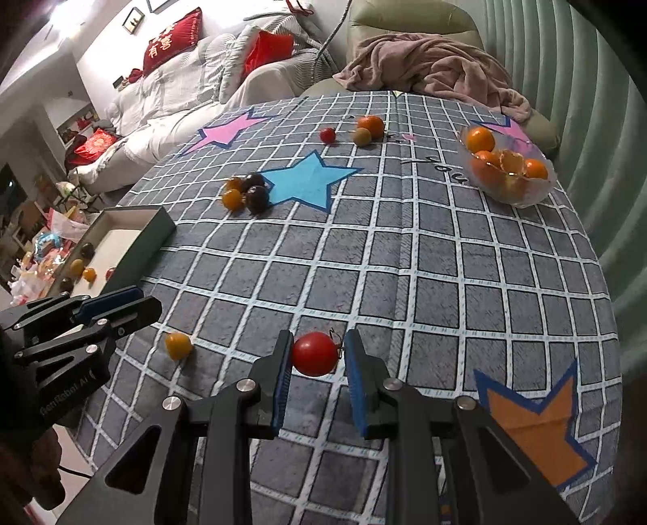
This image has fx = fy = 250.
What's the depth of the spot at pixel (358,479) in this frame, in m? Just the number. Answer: 0.11
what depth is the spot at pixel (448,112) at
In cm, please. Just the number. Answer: 36
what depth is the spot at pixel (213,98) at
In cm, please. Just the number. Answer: 101
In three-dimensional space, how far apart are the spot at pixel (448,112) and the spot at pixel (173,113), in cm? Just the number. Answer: 194
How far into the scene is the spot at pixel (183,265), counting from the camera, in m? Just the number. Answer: 0.22
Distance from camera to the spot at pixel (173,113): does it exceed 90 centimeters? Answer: Yep.
